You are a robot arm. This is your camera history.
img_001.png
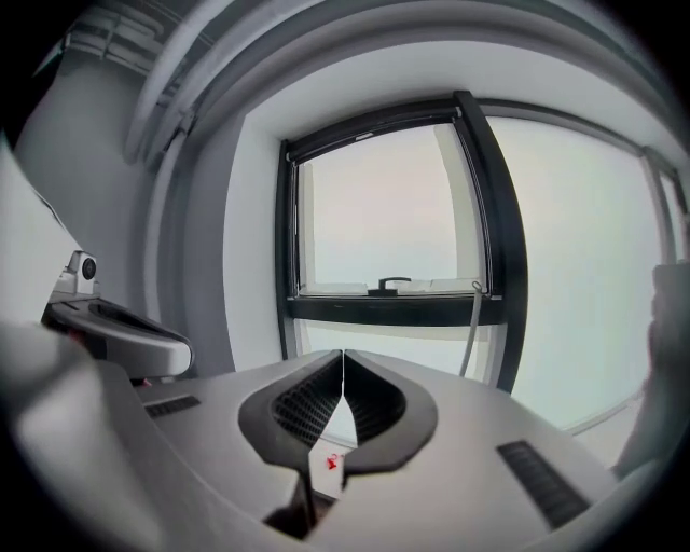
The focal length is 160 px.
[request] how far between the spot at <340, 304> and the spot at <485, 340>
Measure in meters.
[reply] 0.585 m
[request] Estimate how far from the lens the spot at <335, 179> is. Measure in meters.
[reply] 0.726 m
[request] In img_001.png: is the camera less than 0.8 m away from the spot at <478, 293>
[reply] yes
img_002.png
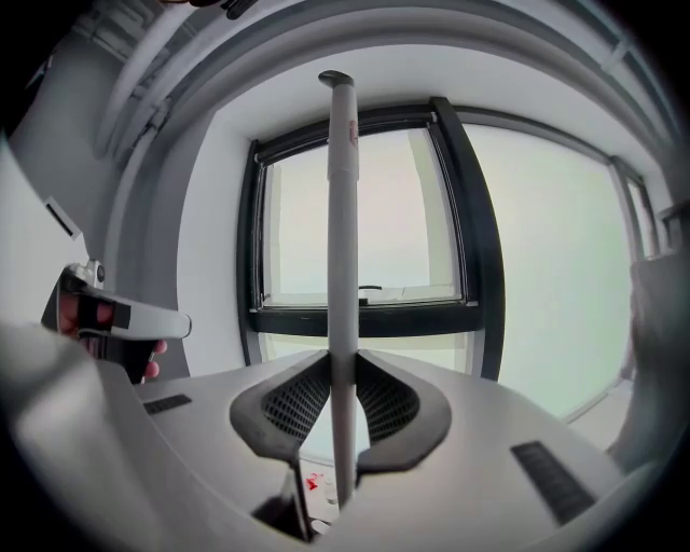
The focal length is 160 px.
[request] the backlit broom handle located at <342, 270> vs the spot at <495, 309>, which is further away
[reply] the spot at <495, 309>
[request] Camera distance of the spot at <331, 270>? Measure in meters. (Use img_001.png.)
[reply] 0.744 m
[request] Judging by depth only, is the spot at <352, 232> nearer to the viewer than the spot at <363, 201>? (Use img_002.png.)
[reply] yes
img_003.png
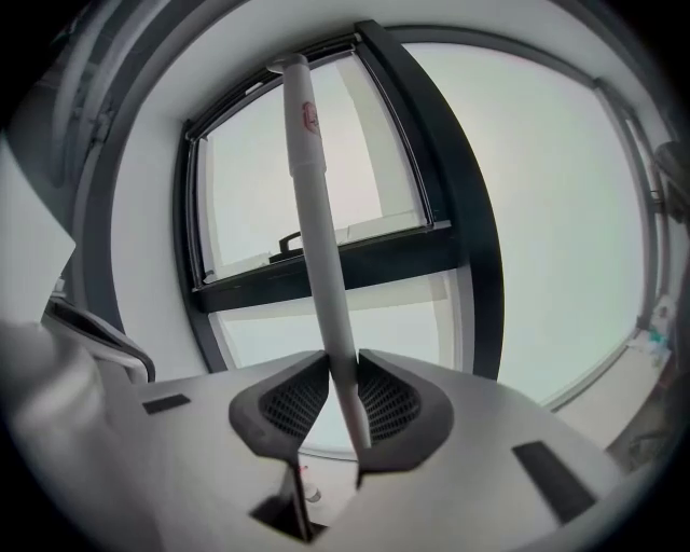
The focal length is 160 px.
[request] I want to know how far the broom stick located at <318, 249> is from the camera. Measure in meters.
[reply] 0.096 m
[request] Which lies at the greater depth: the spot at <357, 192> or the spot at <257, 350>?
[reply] the spot at <257, 350>
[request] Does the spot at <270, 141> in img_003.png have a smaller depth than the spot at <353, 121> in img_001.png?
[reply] yes
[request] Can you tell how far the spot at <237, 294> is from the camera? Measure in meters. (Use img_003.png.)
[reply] 0.452 m
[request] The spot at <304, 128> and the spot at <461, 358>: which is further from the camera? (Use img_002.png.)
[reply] the spot at <304, 128>
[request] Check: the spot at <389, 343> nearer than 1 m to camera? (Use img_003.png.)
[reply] yes
